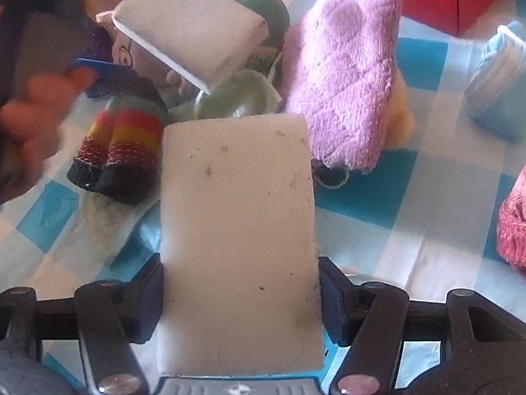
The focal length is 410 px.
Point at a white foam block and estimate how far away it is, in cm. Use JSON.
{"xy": [239, 247], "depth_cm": 11.5}
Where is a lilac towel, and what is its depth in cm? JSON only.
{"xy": [339, 52], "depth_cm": 21.6}
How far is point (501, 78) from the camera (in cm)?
19.8
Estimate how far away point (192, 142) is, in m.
0.12
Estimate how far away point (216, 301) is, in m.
0.11
